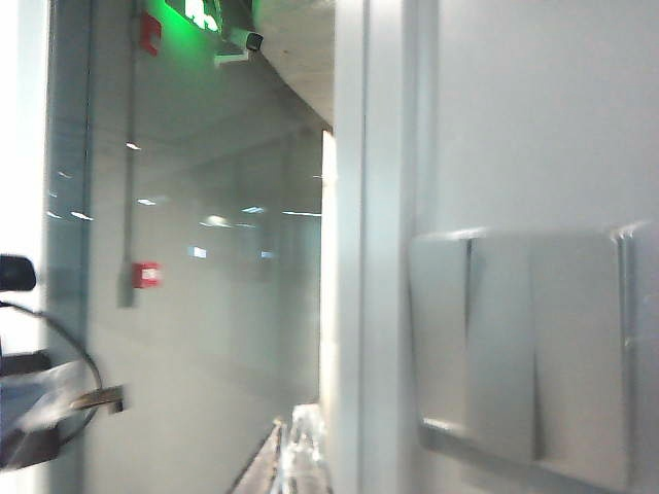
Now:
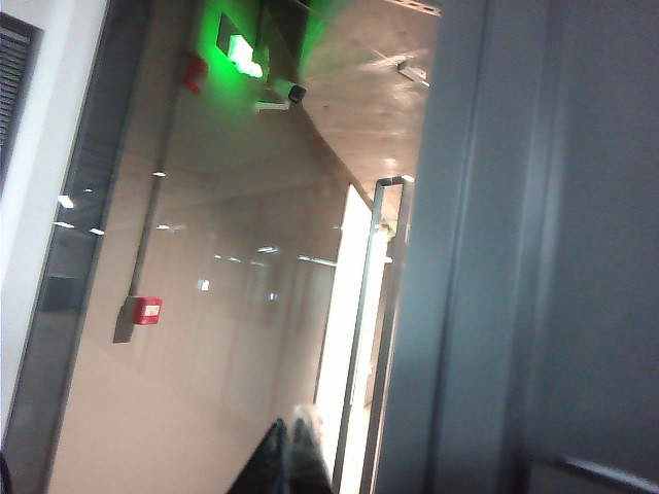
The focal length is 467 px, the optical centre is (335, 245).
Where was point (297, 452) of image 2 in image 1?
on the gripper
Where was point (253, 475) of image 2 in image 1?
on the gripper
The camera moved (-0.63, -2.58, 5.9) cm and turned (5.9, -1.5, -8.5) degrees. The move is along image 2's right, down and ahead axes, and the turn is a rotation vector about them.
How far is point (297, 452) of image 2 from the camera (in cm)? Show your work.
In image 1: it moves with the camera, so can't triangulate
Depth ≈ 8.6 cm
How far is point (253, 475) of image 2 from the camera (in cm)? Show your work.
In image 1: it moves with the camera, so can't triangulate
Depth ≈ 8.0 cm
